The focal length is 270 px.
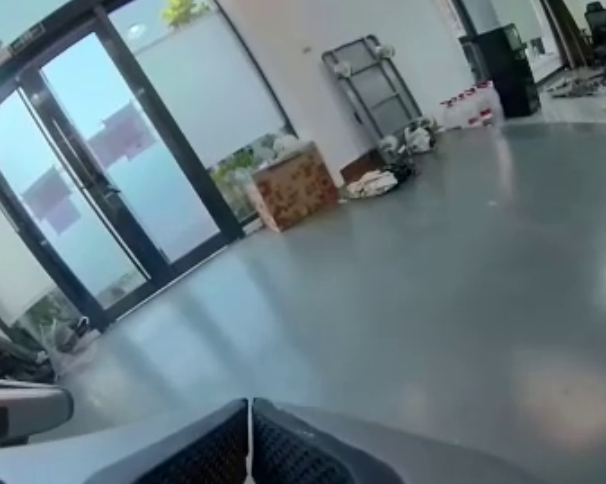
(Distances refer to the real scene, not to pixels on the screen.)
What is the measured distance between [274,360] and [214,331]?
47.8 centimetres

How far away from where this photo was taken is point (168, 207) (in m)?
2.142

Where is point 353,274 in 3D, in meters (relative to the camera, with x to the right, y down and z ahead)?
(0.221, 0.139, 1.192)

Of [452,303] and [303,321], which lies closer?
[452,303]

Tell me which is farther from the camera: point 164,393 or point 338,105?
point 338,105

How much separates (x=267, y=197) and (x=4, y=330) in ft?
9.425

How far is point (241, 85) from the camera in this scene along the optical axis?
2206mm

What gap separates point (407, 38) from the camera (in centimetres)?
239.9

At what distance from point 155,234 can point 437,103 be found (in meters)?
3.041

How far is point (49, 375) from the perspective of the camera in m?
1.549

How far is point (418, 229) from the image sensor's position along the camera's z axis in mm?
1268

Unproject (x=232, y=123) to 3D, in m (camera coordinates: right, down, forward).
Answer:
(-0.584, -1.049, 2.246)

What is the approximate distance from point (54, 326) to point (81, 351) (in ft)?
1.086

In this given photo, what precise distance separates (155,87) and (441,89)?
276.5 cm

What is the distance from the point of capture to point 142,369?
1.208m

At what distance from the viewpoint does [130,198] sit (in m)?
1.991

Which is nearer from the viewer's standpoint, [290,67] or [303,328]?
[303,328]

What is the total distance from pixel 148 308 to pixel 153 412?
4.349 feet

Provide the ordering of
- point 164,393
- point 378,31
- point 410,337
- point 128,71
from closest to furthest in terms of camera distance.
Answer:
point 410,337, point 164,393, point 128,71, point 378,31

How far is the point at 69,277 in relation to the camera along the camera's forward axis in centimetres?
184.6

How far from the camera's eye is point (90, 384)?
4.189 ft

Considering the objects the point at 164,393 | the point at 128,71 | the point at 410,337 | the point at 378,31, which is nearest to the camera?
the point at 410,337

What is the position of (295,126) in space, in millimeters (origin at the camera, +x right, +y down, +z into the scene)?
(-44, -1026, 2369)
